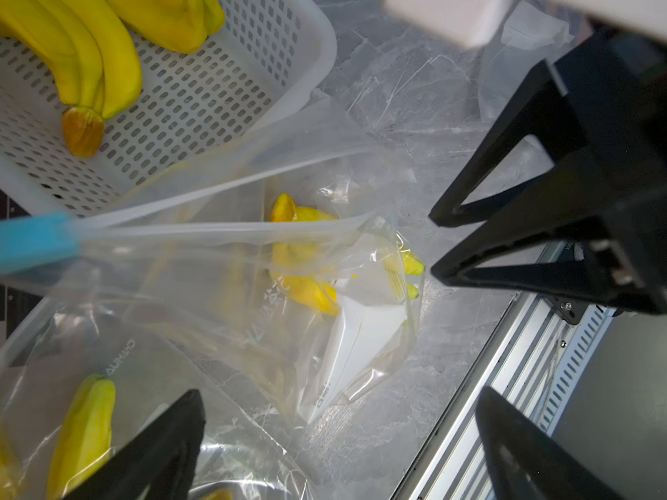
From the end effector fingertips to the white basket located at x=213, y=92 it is 342 mm.
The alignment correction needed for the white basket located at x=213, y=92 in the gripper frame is 146 mm to the left and 89 mm up.
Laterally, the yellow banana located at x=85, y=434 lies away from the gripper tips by 196 mm to the left.
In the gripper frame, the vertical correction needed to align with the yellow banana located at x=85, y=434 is 130 mm down.
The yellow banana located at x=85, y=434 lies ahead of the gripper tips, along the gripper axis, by 68 mm.
